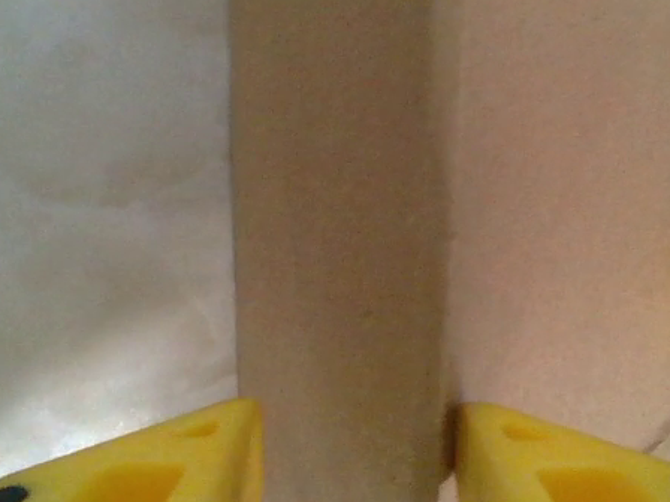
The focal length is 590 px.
Which is further into the scene, the point at (234, 73) or the point at (630, 489)?
[1] the point at (234, 73)
[2] the point at (630, 489)
-> [1]
Work out how far the point at (83, 438) is from the camera's viewpoint.
[1] 227mm
[2] 471mm
[3] 109mm
[4] 52mm
-> [3]
What's the camera's distance to the point at (518, 14)?
[1] 84mm
[2] 47mm
-> [1]
I want the one farther from the camera, the point at (196, 413) or the point at (649, 423).
[1] the point at (649, 423)
[2] the point at (196, 413)
-> [1]
what is distance of the point at (480, 69) to the camera
[1] 146mm
[2] 261mm
[3] 464mm
[4] 82mm
-> [4]
Can you measure the point at (630, 489) to the point at (518, 14)?
[1] 119mm
[2] 65mm
-> [2]
Between the point at (196, 413) and the point at (234, 73), what's the distance?
[1] 59mm
[2] 99mm
-> [1]
